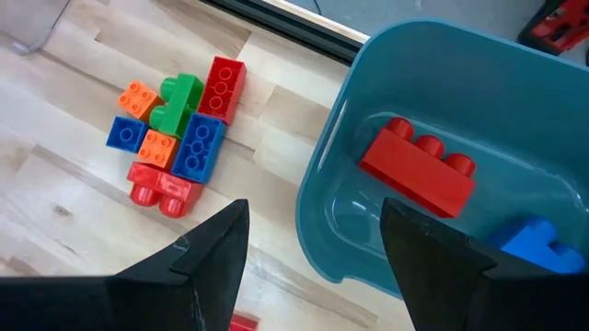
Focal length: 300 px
the blue block located at 193,165 left-right offset from the fingertips:
left by 11.0 centimeters
the chunky red block located at 225,81 forward offset from fingertips along the tool axis:
21.9 centimeters
in-hand camera vertical offset from the gripper axis to the teal tub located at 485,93:
up by 2.5 centimeters
the teal tub lateral side relative to the gripper:
right
the chunky red block located at 225,81 lateral offset from jaws:
left by 8.0 centimeters
forward distance from the fingertips along the tool axis to the blue block located at 193,165:
18.3 centimeters
the teal tub depth along approach from the jaw tips:
14.6 centimeters
